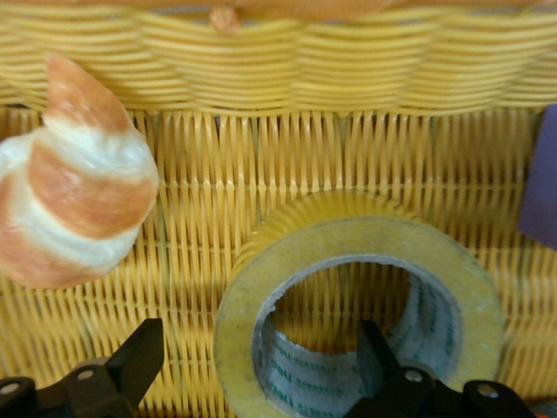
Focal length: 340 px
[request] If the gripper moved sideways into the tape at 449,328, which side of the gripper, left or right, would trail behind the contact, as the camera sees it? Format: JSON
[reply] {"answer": "left"}
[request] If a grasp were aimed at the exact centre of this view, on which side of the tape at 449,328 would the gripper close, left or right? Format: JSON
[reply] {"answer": "left"}
